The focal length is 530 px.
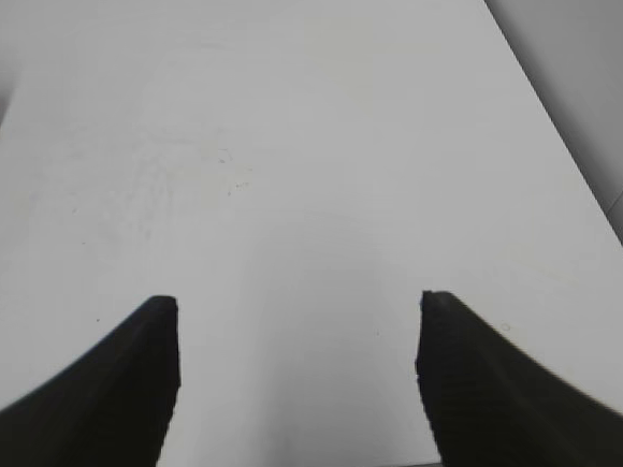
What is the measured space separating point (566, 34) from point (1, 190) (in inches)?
21.87

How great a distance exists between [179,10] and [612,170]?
1.614 ft

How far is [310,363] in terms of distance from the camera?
0.363 m

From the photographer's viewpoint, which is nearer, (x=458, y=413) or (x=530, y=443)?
(x=530, y=443)

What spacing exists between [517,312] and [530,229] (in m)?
0.082

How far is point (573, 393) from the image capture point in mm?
80

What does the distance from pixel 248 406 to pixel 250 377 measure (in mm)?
19

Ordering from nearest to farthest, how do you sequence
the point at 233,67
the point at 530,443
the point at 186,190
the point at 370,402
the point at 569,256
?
the point at 530,443
the point at 370,402
the point at 569,256
the point at 186,190
the point at 233,67

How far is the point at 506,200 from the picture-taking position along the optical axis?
1.481ft

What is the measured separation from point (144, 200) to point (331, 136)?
0.587 feet

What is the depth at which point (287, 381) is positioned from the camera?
1.166 ft

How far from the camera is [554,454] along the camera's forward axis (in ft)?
0.210

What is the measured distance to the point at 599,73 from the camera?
495 millimetres

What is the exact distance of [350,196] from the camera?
452 millimetres

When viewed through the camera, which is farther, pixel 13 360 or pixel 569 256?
pixel 569 256

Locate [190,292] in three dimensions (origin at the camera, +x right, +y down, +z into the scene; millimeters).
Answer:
(-90, 44, 395)

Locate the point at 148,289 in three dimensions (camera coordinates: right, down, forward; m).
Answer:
(-0.122, 0.042, 0.395)

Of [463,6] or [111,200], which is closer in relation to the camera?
[111,200]

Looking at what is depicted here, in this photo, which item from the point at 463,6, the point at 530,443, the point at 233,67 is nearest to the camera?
the point at 530,443

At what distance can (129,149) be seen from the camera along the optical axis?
481 mm

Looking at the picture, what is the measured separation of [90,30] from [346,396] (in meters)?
0.492

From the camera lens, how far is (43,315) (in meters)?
0.382

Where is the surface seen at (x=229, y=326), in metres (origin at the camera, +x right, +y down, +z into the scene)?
(-0.059, 0.067, 0.379)
